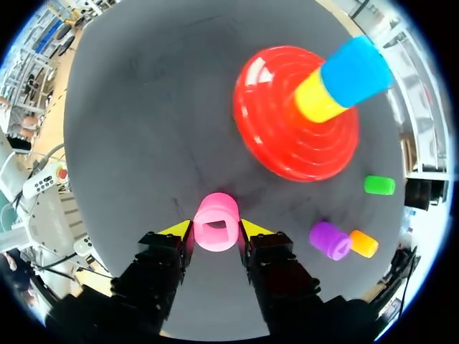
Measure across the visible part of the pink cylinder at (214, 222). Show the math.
Real size ≈ 3.3 cm
Edges: (193, 222), (238, 222)
Size in pixels = 238 - 193 = 45 px
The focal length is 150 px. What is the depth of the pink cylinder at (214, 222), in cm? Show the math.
Depth = focal length × real size / size in pixels = 150 × 3.3 / 45 = 11.0 cm
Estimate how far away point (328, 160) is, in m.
0.135
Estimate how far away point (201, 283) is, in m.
0.161
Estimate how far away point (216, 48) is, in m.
0.153
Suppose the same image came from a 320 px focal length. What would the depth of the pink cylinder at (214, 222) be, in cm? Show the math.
Depth = focal length × real size / size in pixels = 320 × 3.3 / 45 = 23.5 cm
